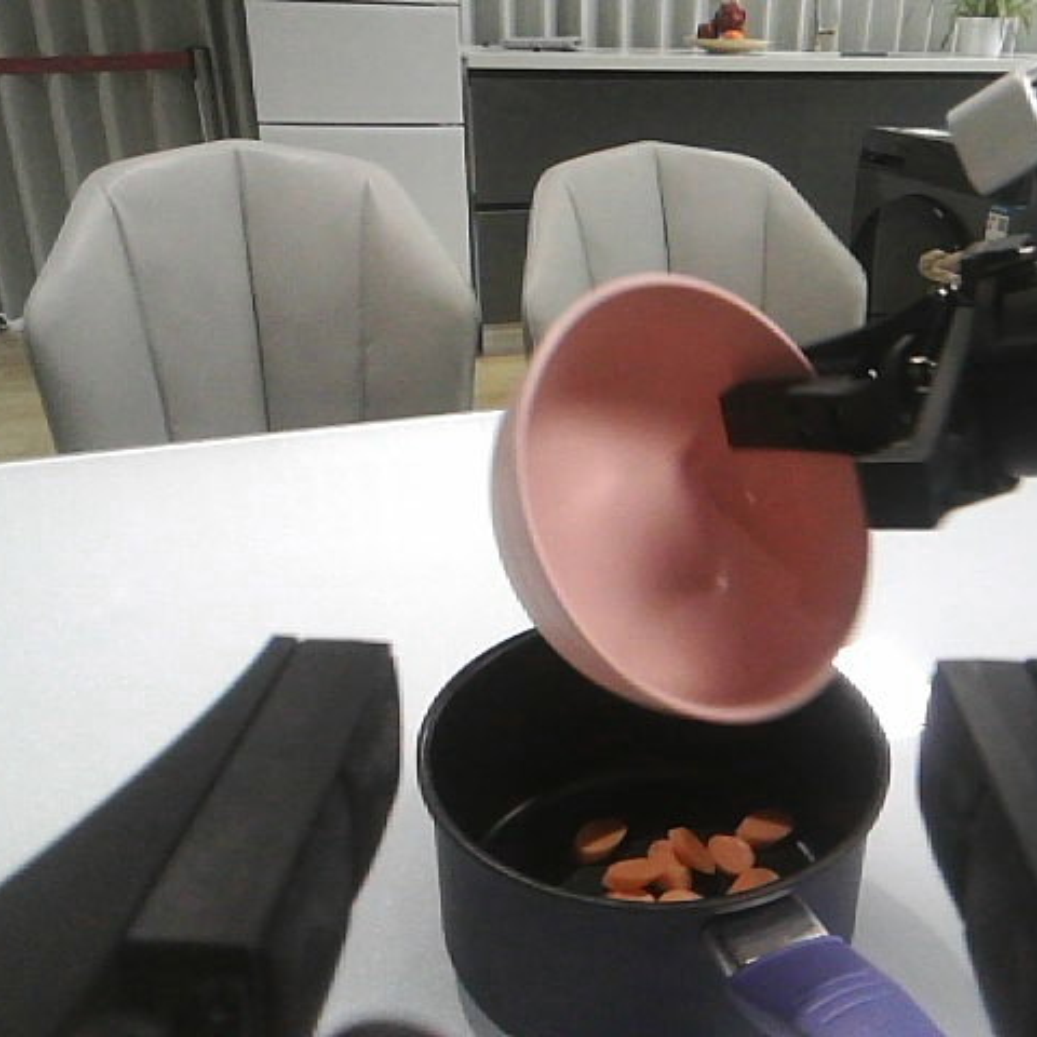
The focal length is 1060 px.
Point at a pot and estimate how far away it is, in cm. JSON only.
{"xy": [530, 750], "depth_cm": 45.9}
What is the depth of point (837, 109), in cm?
305.5
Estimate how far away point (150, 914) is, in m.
0.07
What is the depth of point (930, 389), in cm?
30.5
